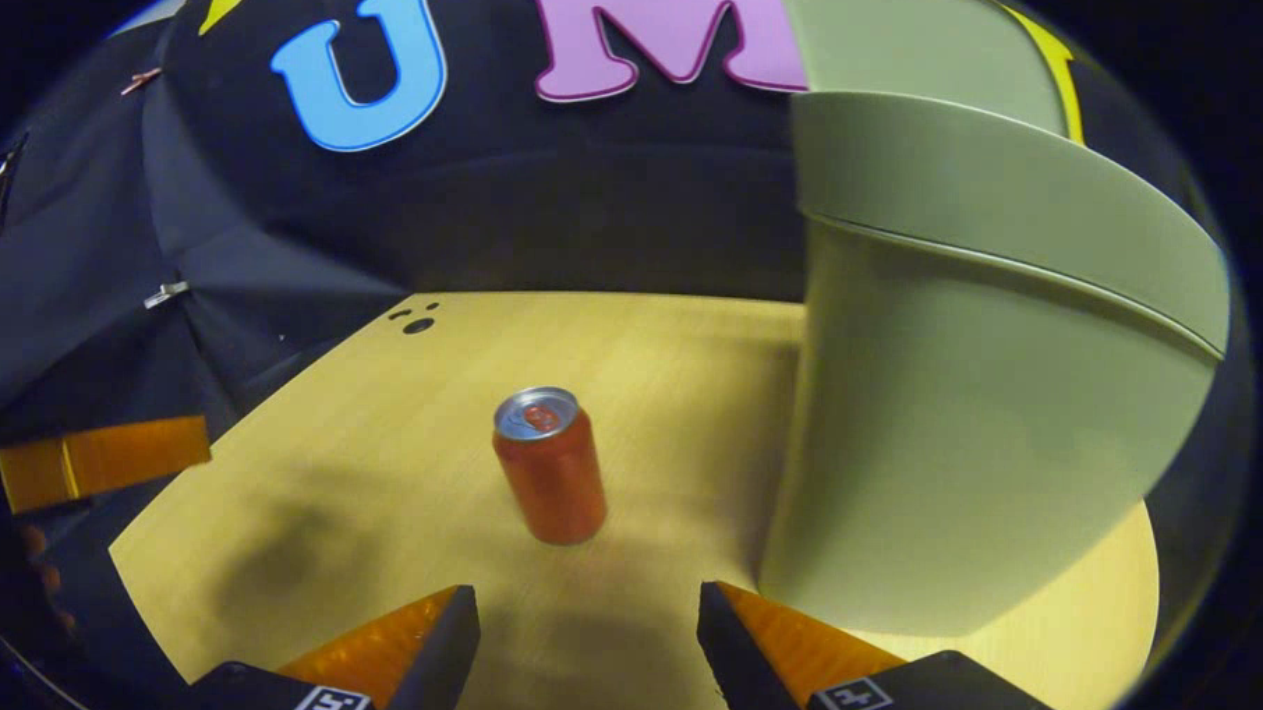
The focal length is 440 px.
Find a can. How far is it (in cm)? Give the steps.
Location: (545, 451)
Opposite edges: (504, 474), (596, 457)
Size in the image = √((596 − 504)² + (474 − 457)²) = 94 px
Actual size ≈ 5.6 cm
Distance = focal length × actual size / size in the image = 440 × 5.6 / 94 = 26.2 cm
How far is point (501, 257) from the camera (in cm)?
64.0
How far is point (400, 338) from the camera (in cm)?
67.5
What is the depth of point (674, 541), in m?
0.283
